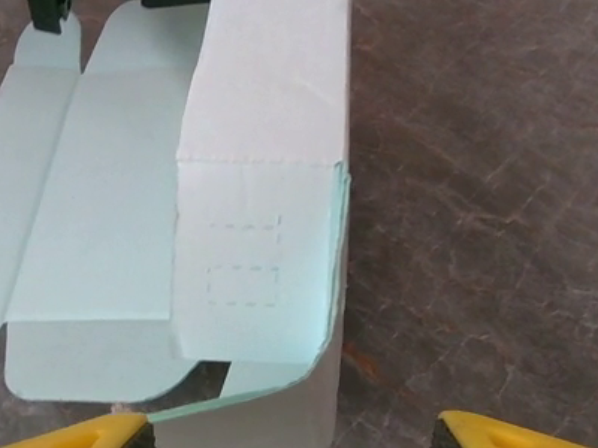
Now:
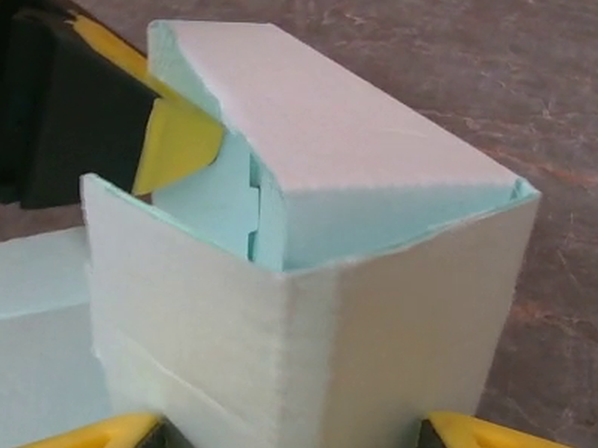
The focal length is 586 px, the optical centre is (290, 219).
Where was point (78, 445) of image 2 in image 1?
on the gripper
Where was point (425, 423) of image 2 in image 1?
on the gripper
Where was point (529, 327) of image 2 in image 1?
out of view
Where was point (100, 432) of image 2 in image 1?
on the gripper
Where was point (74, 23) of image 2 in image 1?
out of view
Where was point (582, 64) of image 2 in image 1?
out of view
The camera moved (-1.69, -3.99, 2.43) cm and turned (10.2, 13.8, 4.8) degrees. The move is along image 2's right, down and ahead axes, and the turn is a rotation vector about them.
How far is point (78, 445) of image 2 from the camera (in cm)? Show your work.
In image 1: it moves with the camera, so can't triangulate
Depth ≈ 7.8 cm
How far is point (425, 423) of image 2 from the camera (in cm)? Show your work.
In image 1: it moves with the camera, so can't triangulate
Depth ≈ 8.8 cm
